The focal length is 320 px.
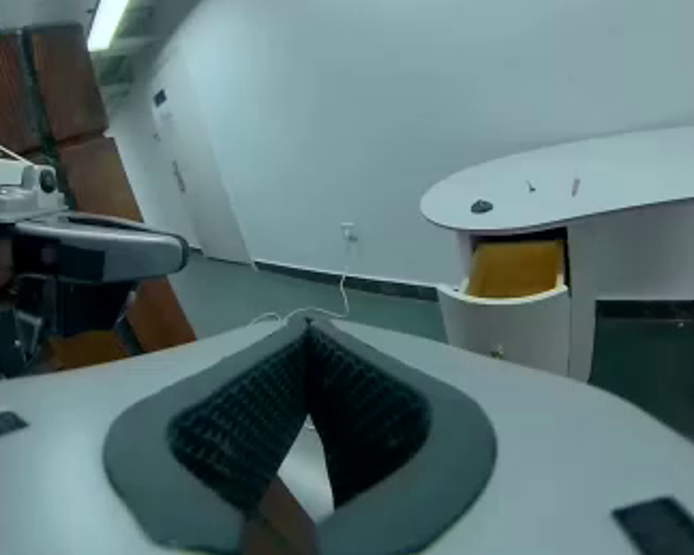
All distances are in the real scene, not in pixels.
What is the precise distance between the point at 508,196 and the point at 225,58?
2033 millimetres

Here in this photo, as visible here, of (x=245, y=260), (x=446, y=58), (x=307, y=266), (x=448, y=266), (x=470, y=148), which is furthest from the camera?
(x=245, y=260)

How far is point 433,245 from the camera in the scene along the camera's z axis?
1638 millimetres

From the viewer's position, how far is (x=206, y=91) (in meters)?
2.077

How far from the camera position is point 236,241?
2.954 meters

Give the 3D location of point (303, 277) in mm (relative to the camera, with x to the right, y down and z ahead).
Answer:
(-335, 6, 2525)

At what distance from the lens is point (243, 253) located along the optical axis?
117.89 inches

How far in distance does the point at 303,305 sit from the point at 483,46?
70.63 inches

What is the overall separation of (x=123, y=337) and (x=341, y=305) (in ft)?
5.690

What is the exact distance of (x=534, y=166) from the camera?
3.028 feet

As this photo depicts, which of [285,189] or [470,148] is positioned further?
[285,189]

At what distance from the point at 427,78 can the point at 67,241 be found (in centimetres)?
137.2

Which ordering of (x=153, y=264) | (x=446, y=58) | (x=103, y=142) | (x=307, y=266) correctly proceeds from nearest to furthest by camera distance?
(x=153, y=264) → (x=103, y=142) → (x=446, y=58) → (x=307, y=266)

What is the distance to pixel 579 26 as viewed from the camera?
0.738 meters

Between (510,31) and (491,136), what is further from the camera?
(491,136)

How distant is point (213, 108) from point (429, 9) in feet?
6.108

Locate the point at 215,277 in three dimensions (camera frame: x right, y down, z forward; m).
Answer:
(-1.265, 0.043, 3.050)

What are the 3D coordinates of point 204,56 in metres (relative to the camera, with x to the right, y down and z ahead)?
(-1.078, -1.599, 1.879)

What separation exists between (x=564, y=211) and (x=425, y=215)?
1.158 ft

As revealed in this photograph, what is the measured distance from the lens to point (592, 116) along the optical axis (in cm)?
89.8

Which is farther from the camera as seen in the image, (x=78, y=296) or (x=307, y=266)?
(x=307, y=266)

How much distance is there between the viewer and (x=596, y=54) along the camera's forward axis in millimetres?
766

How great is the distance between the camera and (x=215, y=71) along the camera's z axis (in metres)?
1.900
